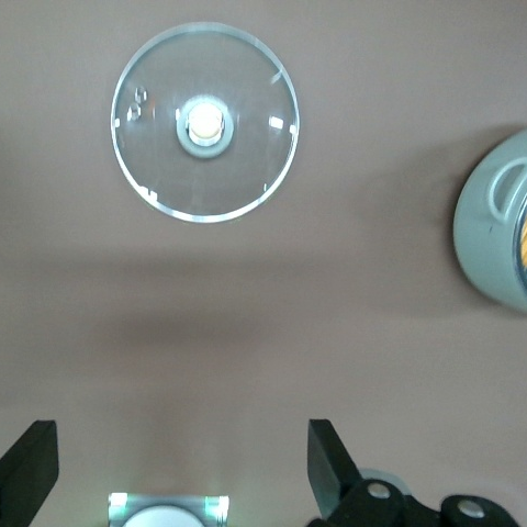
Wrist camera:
The straight-line distance between the gripper tips and the lid seen at column 204, row 123 is 44 cm.
